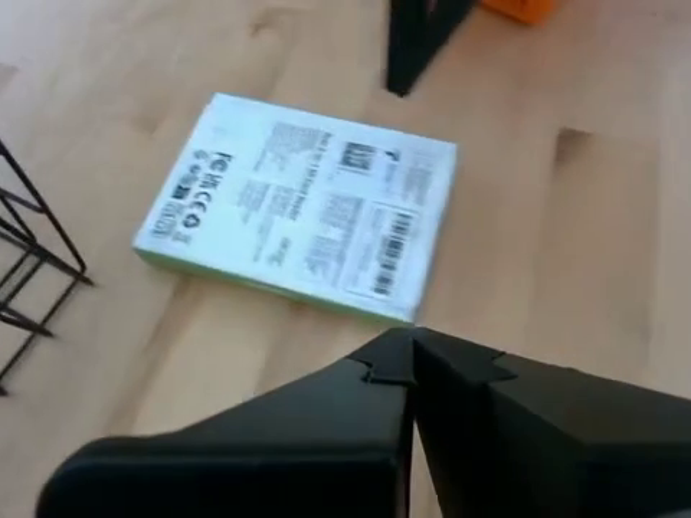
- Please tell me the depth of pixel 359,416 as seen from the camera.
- ~5.0 centimetres
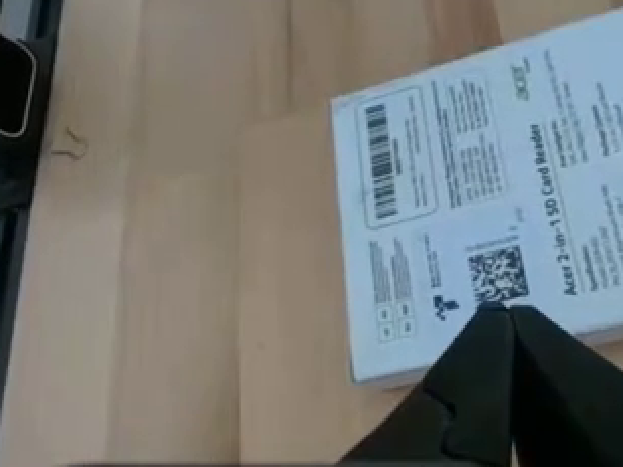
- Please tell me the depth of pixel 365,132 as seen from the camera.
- ~18.7 centimetres
